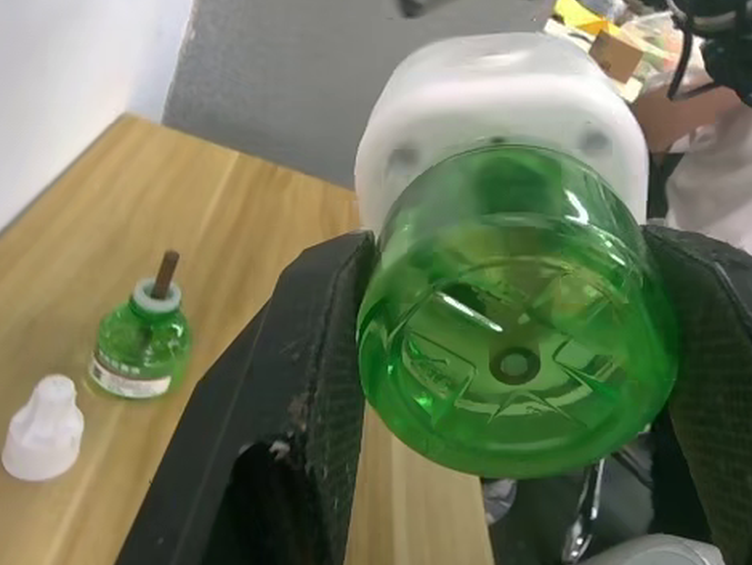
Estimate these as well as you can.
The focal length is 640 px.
How long is the white cap at (44, 440), as best you can tell? In millimeters, please.
Answer:
About 43 millimetres
Guess how far the white cap at (44, 440) is from the lens. In millimeters, please.
Answer:
About 243 millimetres
Say the depth of the green liquid bottle at (517, 325). In millimeters, please.
Answer:
About 79 millimetres
Please determine how far apart the white cap at (44, 440) and the green liquid bottle at (517, 325) are. In millimeters, please.
Answer:
About 247 millimetres
